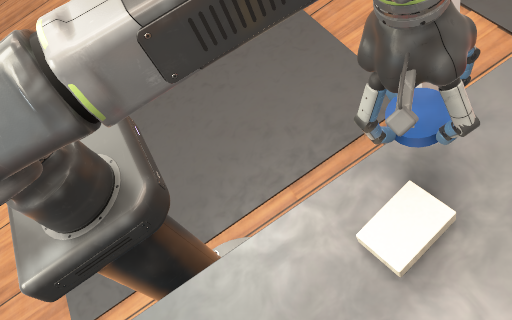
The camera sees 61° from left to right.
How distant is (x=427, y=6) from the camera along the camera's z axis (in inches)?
12.78

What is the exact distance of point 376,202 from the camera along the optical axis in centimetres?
54.4

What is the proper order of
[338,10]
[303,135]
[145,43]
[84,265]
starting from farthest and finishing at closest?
1. [338,10]
2. [303,135]
3. [84,265]
4. [145,43]

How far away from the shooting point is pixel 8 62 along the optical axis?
0.782 ft

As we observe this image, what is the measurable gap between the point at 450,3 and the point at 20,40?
0.315 metres

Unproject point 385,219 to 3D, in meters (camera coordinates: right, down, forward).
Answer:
(0.151, 0.070, 0.506)

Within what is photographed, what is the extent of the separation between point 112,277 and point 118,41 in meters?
0.685

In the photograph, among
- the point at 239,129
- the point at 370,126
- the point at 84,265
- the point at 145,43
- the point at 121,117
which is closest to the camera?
the point at 145,43

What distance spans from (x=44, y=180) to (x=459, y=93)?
551 mm

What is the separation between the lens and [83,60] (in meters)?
0.239

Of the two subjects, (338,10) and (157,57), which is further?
(338,10)

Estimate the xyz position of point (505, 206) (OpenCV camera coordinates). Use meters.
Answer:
(0.282, 0.053, 0.489)

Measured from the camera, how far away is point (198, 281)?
0.573 metres

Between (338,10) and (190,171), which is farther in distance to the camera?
(338,10)

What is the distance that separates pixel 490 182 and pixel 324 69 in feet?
4.485

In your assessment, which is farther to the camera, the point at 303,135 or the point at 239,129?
the point at 239,129

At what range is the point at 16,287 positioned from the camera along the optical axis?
1.804 m

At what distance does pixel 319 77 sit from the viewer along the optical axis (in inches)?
70.87

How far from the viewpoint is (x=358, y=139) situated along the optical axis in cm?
159.7

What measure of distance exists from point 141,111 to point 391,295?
1786 millimetres

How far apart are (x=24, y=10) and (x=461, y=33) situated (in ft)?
11.279

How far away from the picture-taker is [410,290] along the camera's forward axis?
0.478 m

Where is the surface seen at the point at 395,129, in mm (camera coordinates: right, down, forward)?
(108, -24, 336)
